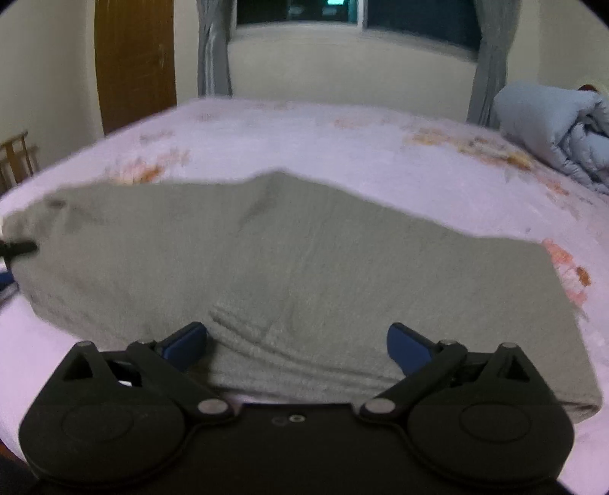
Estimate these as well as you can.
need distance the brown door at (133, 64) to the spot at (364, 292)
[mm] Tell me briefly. It's about 2320 mm.
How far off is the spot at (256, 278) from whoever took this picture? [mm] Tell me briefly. Its depth is about 192 mm.
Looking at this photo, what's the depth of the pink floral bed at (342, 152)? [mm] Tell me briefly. 456 mm from the camera.
